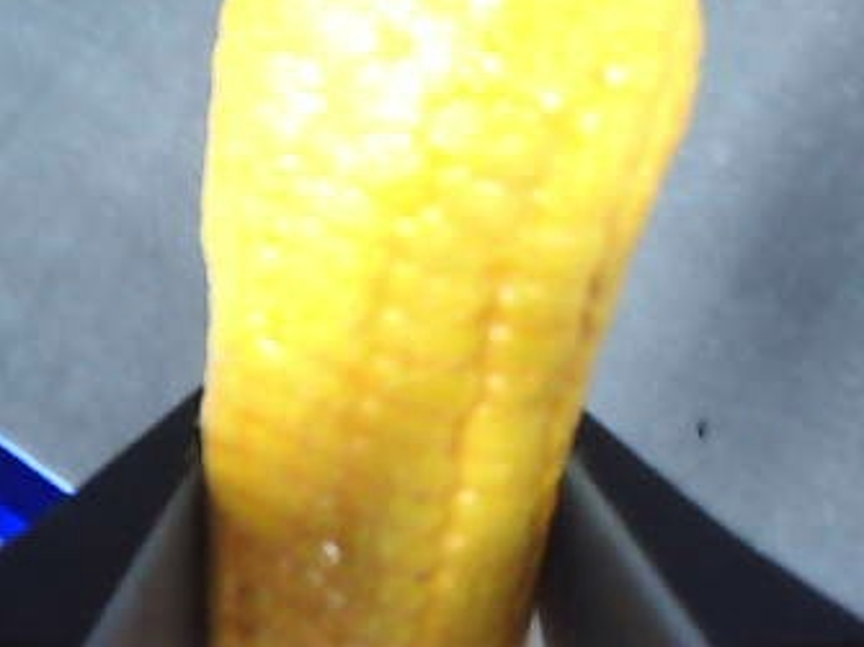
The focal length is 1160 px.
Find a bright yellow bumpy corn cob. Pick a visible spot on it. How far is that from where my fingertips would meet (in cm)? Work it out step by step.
Where the fingertips would meet: at (398, 471), depth: about 12.3 cm
Bright yellow bumpy corn cob: at (457, 55), depth: about 8.7 cm
Ahead = object depth - fingertip depth = 8.7 - 12.3 = -3.6 cm
Right of the fingertips: about 0.4 cm
Down from the fingertips: about -4.0 cm
Distance = sqrt(ahead^2 + right^2 + down^2) = sqrt((-3.6)^2 + 0.4^2 + (-4.0)^2) = 5.4 cm
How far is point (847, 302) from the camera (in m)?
0.401
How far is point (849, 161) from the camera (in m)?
0.414
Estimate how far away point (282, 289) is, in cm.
9.4
